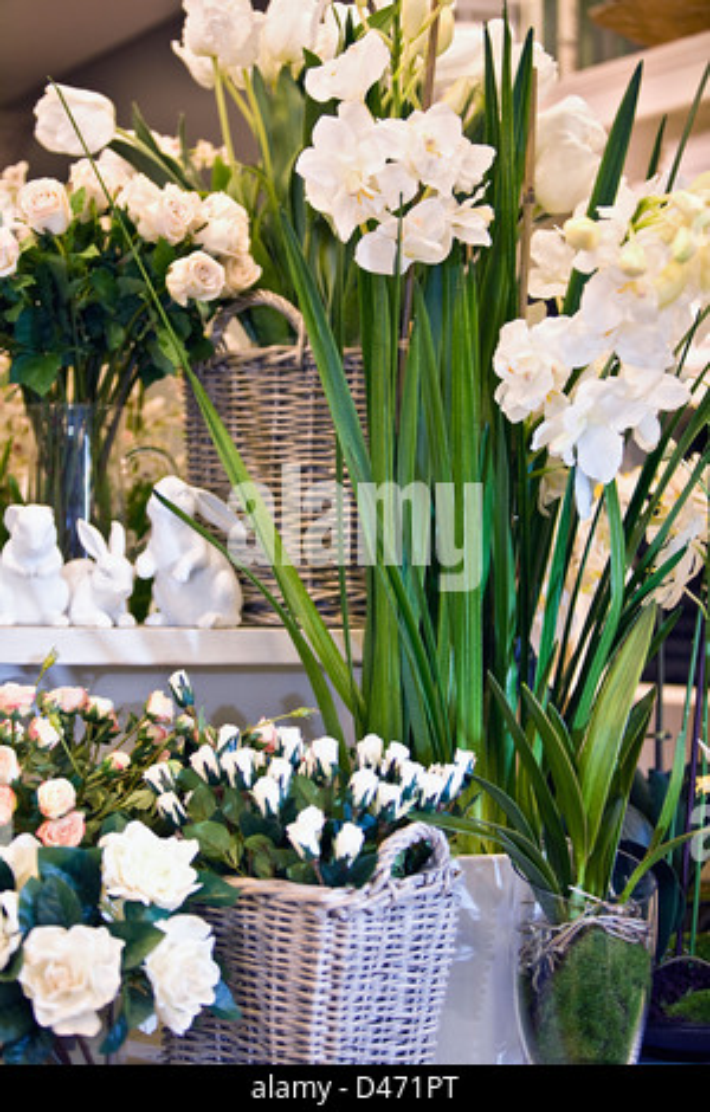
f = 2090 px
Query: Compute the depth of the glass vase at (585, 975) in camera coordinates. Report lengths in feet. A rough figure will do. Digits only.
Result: 7
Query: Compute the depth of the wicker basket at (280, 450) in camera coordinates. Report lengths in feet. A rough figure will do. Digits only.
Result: 8
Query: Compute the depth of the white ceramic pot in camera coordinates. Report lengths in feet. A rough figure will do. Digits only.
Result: 7
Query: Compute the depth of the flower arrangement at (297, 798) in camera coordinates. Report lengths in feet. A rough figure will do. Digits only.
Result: 7
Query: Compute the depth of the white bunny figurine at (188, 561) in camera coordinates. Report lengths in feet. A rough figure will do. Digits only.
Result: 8
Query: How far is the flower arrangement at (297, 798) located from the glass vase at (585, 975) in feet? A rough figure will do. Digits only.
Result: 1
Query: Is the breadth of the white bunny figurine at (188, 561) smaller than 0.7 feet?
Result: Yes.
